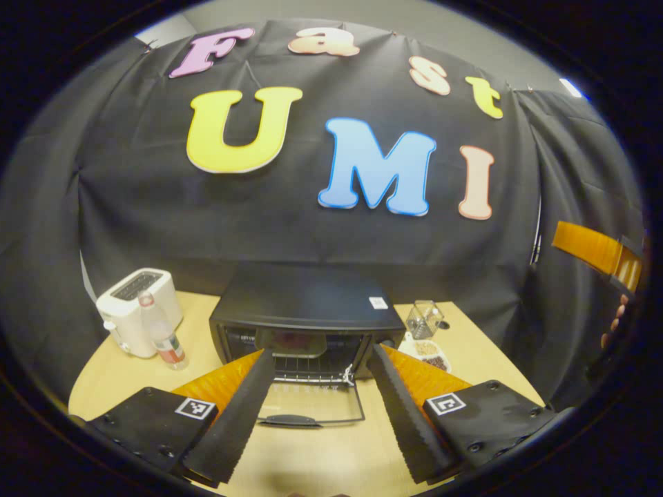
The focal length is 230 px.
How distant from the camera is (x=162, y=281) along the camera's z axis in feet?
1.442

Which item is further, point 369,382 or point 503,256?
point 503,256

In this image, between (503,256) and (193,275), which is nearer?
(193,275)

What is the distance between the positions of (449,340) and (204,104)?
1.114 m

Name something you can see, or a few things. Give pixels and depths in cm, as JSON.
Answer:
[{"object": "black box-shaped electric oven", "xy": [304, 317], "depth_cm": 36.4}]

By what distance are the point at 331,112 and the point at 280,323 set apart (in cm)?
62.7

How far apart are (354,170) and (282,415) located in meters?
0.695

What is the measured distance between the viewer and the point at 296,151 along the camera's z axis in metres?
0.550

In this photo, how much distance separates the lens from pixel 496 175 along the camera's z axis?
24.78 inches

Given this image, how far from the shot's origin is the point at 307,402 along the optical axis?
34.0 centimetres

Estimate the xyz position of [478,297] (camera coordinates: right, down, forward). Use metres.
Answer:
(0.691, 0.254, 0.845)

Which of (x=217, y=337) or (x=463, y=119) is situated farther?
(x=463, y=119)

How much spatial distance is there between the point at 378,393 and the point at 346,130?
0.762m

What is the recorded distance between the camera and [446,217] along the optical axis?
66.6 centimetres

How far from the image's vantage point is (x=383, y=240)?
2.201 ft

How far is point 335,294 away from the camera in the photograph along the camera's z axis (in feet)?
1.488

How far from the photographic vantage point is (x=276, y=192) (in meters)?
0.578

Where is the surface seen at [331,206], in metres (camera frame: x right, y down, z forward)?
(0.002, -0.134, 0.615)
